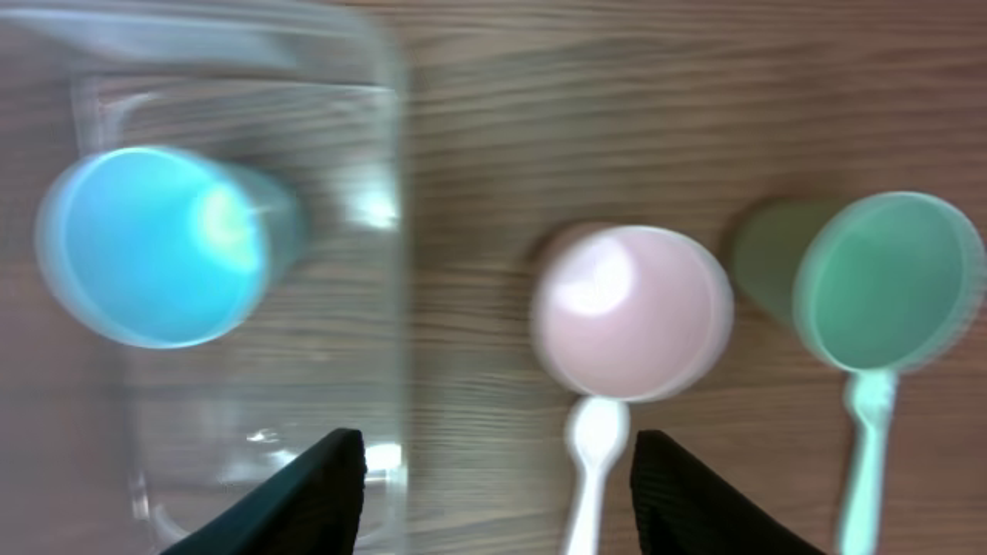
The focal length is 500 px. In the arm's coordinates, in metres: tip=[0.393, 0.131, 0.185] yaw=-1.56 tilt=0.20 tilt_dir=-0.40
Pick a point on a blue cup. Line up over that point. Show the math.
Blue cup: at (154, 244)
Going straight down, the gripper lands at: (463, 256)
Offset right in the image ≈ -0.139 m
Offset up in the image ≈ 0.016 m
Image right, in the arm's axes = (cos(yaw), sin(yaw)) = (cos(-1.56), sin(-1.56)) = (0.011, -1.000)
Image up, in the arm's axes = (-sin(yaw), cos(yaw)) = (1.000, 0.011)
Move = offset right × image right + offset up × image up = -0.139 × (0.011, -1.000) + 0.016 × (1.000, 0.011) = (0.014, 0.139) m
Goal = tip + move = (0.393, 0.131) + (0.014, 0.139) = (0.407, 0.270) m
Distance to move = √(0.014² + 0.139²) = 0.140 m
Lined up before the move (within 0.02 m)? 0.140 ≥ 0.02, so no
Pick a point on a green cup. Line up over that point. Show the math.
Green cup: at (885, 281)
Going straight down, the gripper lands at: (463, 256)
Offset right in the image ≈ 0.199 m
Offset up in the image ≈ -0.003 m
Image right, in the arm's axes = (cos(yaw), sin(yaw)) = (cos(-1.56), sin(-1.56)) = (0.011, -1.000)
Image up, in the arm's axes = (-sin(yaw), cos(yaw)) = (1.000, 0.011)
Move = offset right × image right + offset up × image up = 0.199 × (0.011, -1.000) + (-0.003) × (1.000, 0.011) = (-0.001, -0.199) m
Goal = tip + move = (0.393, 0.131) + (-0.001, -0.199) = (0.392, -0.068) m
Distance to move = √((-0.001)² + (-0.199)²) = 0.199 m
Lined up before the move (within 0.02 m)? 0.199 ≥ 0.02, so no
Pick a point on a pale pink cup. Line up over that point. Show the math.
Pale pink cup: at (633, 313)
Going straight down, the gripper lands at: (463, 256)
Offset right in the image ≈ 0.077 m
Offset up in the image ≈ -0.016 m
Image right, in the arm's axes = (cos(yaw), sin(yaw)) = (cos(-1.56), sin(-1.56)) = (0.011, -1.000)
Image up, in the arm's axes = (-sin(yaw), cos(yaw)) = (1.000, 0.011)
Move = offset right × image right + offset up × image up = 0.077 × (0.011, -1.000) + (-0.016) × (1.000, 0.011) = (-0.015, -0.077) m
Goal = tip + move = (0.393, 0.131) + (-0.015, -0.077) = (0.378, 0.054) m
Distance to move = √((-0.015)² + (-0.077)²) = 0.078 m
Lined up before the move (within 0.02 m)? 0.078 ≥ 0.02, so no
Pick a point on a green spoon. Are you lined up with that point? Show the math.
Green spoon: at (864, 447)
Going straight down, the gripper lands at: (463, 256)
Offset right in the image ≈ 0.250 m
Offset up in the image ≈ -0.124 m
Image right, in the arm's axes = (cos(yaw), sin(yaw)) = (cos(-1.56), sin(-1.56)) = (0.011, -1.000)
Image up, in the arm's axes = (-sin(yaw), cos(yaw)) = (1.000, 0.011)
Move = offset right × image right + offset up × image up = 0.250 × (0.011, -1.000) + (-0.124) × (1.000, 0.011) = (-0.121, -0.251) m
Goal = tip + move = (0.393, 0.131) + (-0.121, -0.251) = (0.272, -0.120) m
Distance to move = √((-0.121)² + (-0.251)²) = 0.279 m
Lined up (within 0.02 m)? 0.279 ≥ 0.02, so no
